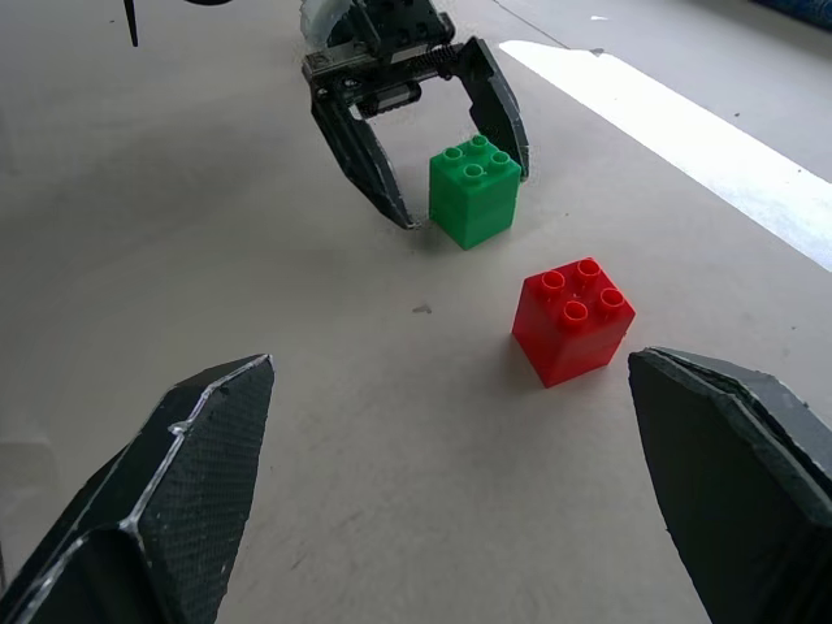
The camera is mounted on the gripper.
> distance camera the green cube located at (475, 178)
Roughly 8.5 inches.
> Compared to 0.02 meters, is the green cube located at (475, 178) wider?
yep
